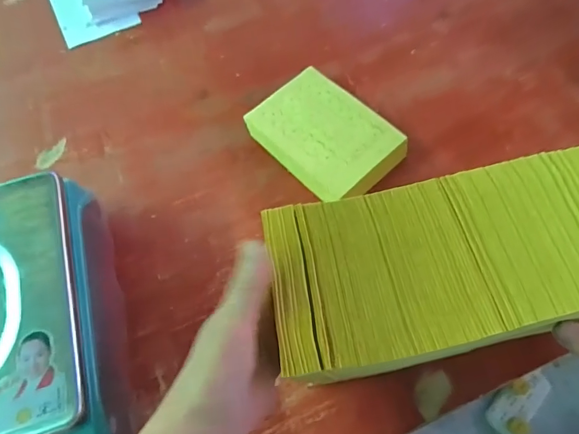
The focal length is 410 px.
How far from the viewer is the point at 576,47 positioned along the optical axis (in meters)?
0.56

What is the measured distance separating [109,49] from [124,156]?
0.643ft

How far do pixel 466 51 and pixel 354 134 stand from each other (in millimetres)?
220

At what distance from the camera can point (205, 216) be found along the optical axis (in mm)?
485

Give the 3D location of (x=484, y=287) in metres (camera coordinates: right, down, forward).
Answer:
(0.130, 0.047, 0.267)

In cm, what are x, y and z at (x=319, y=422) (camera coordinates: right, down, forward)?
(2.9, 19.2, 38.0)

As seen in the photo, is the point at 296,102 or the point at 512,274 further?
the point at 296,102

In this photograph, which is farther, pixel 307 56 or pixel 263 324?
pixel 307 56

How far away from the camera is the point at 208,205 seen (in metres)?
0.49

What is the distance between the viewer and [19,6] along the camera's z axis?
64.8cm

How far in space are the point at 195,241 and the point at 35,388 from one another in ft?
0.67

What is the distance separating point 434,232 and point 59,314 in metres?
0.30

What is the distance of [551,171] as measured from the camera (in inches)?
11.65

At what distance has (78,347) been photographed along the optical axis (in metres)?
0.33

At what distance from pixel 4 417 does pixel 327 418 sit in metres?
0.26

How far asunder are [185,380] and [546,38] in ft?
2.11

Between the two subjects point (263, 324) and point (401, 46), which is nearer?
point (263, 324)

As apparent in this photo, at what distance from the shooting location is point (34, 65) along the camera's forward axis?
600mm

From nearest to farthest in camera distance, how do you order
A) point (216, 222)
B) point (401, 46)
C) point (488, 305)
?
point (488, 305) < point (216, 222) < point (401, 46)

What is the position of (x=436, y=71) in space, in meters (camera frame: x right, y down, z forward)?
(0.195, -0.193, 0.533)

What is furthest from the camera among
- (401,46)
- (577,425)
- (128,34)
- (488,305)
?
(577,425)

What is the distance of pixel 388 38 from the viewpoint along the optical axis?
570mm

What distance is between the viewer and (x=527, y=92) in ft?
1.71
